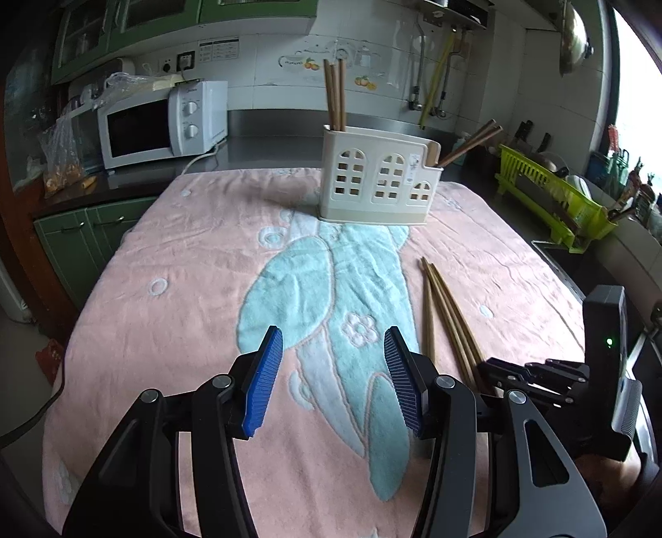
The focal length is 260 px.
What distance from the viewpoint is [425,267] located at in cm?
33.5

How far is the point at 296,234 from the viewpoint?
363mm

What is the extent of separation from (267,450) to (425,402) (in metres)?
0.141

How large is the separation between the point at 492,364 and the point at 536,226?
0.675m

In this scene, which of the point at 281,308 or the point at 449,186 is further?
the point at 449,186

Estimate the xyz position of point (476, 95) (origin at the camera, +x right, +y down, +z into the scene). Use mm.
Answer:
(671, -810, 861)

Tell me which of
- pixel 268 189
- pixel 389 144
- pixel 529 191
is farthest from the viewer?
pixel 529 191

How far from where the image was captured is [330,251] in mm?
341

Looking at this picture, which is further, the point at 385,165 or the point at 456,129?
the point at 456,129

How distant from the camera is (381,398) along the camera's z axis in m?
0.194

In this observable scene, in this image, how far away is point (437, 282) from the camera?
31.4 centimetres

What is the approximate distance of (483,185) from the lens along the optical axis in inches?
32.56

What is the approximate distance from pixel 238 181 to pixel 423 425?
541 mm

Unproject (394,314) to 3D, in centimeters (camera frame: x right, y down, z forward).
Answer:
(6.6, 5.1, 26.8)

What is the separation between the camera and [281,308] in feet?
0.841

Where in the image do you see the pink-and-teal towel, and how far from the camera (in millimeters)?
(173, 290), 250 millimeters

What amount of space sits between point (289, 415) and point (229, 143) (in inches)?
37.12

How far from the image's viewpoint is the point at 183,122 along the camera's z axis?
1.911 feet
